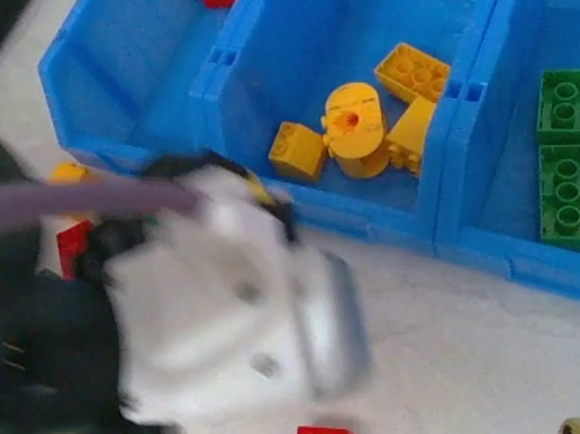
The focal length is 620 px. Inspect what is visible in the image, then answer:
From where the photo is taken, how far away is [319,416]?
1.295 ft

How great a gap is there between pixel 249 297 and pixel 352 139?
0.281m

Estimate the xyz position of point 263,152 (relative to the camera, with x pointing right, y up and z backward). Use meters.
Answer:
(-0.020, 0.048, -0.452)

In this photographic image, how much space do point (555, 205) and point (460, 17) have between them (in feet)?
0.585

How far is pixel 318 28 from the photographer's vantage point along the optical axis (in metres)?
0.484

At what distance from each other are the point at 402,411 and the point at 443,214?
12.6 centimetres

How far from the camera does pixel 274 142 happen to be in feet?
1.496

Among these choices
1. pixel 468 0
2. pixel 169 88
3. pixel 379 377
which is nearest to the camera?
pixel 379 377

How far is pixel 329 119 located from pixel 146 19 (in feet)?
0.655

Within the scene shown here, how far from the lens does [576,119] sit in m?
0.411

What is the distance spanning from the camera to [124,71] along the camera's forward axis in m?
0.516

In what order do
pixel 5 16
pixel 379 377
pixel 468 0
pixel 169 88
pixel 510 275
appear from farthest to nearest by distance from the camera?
pixel 5 16
pixel 169 88
pixel 468 0
pixel 379 377
pixel 510 275

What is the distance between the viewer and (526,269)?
0.353 metres

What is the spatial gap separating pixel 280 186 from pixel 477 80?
0.455 ft

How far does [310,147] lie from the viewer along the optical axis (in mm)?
454

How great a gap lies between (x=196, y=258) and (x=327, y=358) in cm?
4.7

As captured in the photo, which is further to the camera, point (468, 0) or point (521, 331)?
point (468, 0)

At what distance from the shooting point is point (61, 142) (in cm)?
48.1

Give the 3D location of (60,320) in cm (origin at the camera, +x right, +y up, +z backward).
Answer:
(-7.0, -3.2, -18.1)

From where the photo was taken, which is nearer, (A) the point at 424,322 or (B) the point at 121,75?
(A) the point at 424,322

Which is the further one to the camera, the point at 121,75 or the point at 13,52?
the point at 13,52

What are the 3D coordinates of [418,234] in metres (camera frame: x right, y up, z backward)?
(0.074, -0.011, -0.368)

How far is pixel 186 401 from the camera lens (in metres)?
0.178
